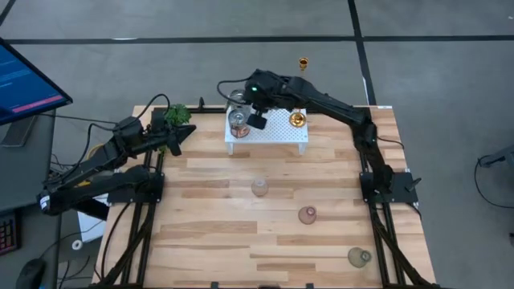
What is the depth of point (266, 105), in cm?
78.7
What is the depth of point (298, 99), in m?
0.677
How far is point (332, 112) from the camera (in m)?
0.692
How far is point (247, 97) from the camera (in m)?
0.784
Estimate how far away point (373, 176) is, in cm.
90.3
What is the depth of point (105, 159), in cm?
73.0
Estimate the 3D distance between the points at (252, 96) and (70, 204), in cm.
66.7
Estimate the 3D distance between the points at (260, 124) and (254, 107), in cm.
6.6
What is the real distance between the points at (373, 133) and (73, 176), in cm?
88.1
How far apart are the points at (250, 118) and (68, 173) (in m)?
0.567
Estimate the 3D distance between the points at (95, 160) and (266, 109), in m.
0.534
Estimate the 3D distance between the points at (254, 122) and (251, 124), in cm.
0.9
